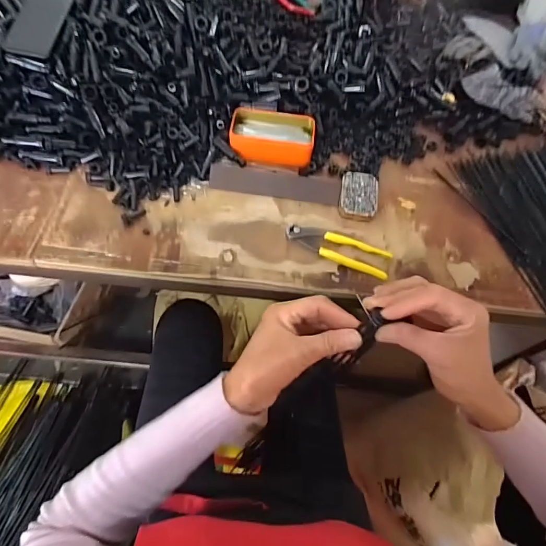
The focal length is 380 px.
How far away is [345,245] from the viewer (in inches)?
23.51

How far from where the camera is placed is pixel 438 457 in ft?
2.139

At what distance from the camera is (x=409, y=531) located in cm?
70.9

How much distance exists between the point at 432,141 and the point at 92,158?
0.601 meters

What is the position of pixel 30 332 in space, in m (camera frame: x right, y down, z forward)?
(-0.671, 0.164, 1.057)

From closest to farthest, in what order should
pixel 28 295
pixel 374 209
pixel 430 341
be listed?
pixel 430 341 < pixel 374 209 < pixel 28 295

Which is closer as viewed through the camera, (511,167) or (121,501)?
(121,501)

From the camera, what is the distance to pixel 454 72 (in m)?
0.745

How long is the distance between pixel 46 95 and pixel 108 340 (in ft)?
2.666

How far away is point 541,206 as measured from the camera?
62.9cm

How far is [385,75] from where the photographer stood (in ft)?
2.425

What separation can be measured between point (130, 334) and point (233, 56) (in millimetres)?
936

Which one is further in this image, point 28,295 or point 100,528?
point 28,295

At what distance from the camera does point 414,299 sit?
311mm

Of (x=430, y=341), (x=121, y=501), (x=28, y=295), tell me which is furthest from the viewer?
(x=28, y=295)

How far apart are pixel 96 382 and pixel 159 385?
2.078 feet

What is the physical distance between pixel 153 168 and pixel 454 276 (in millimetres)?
505

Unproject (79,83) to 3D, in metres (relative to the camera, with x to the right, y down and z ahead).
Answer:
(-0.314, -0.308, 0.620)

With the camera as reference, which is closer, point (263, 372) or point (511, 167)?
point (263, 372)

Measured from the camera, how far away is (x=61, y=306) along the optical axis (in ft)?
3.502

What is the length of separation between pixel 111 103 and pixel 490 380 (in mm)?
664

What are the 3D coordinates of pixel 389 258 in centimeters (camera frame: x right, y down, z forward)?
(18.0, -2.3, 59.0)

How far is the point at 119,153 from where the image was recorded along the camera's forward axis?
627 millimetres
